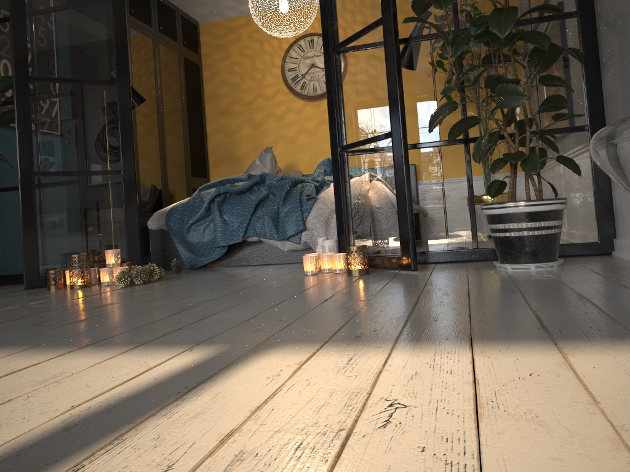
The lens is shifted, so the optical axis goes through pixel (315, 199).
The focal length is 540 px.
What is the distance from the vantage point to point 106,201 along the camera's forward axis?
10.8ft

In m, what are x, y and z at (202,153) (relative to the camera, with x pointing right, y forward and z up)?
(-1.25, 6.01, 0.50)

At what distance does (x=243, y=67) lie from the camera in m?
6.08

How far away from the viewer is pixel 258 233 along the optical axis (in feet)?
11.6

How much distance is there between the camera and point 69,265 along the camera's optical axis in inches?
117

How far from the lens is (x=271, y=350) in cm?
119

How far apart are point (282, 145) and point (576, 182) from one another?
3655 mm

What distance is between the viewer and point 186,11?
247 inches

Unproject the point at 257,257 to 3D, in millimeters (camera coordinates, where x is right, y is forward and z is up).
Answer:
(-391, 3696, -401)

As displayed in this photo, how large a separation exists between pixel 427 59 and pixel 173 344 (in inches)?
85.3

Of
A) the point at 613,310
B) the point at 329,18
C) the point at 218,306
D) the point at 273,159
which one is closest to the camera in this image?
the point at 613,310

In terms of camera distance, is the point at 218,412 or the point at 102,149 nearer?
the point at 218,412

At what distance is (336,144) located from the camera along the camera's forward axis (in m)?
3.02

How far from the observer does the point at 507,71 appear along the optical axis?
111 inches

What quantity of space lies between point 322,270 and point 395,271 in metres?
0.40

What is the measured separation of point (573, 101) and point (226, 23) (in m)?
4.38

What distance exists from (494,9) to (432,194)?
101 centimetres

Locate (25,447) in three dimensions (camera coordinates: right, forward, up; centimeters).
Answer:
(-39, 73, -34)

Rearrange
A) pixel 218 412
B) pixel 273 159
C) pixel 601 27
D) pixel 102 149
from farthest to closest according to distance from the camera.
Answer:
pixel 273 159
pixel 102 149
pixel 601 27
pixel 218 412

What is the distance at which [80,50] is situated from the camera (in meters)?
3.28

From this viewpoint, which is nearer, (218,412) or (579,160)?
(218,412)

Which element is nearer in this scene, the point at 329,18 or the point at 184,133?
the point at 329,18

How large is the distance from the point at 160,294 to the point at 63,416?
158cm
